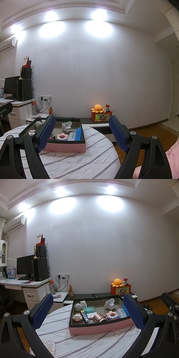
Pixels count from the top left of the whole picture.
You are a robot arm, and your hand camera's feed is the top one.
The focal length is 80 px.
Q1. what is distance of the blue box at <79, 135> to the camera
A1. 0.32m

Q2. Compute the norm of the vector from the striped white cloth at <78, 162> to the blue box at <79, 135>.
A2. 0.13m

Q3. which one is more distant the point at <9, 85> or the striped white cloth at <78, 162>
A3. the point at <9, 85>

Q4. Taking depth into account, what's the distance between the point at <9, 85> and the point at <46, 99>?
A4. 0.92m

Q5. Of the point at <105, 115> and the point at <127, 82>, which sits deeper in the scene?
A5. the point at <127, 82>

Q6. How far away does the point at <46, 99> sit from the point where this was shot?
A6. 1.43m

